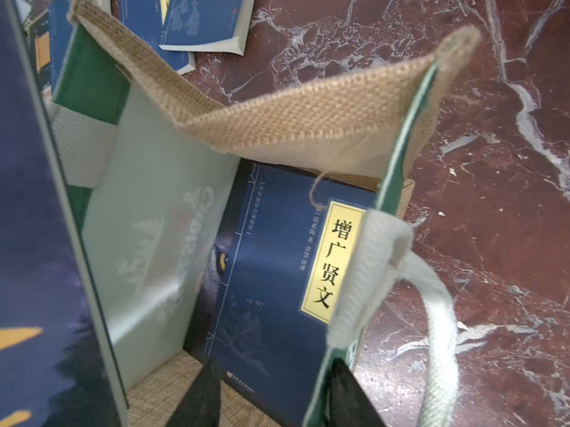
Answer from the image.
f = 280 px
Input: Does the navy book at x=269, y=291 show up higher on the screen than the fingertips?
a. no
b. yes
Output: b. yes
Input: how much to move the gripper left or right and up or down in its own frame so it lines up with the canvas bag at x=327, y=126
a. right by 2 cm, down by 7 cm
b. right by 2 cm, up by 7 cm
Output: b. right by 2 cm, up by 7 cm
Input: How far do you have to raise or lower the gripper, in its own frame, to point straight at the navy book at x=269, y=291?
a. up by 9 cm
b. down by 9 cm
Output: b. down by 9 cm
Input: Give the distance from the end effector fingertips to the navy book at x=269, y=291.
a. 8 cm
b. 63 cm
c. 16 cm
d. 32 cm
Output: c. 16 cm
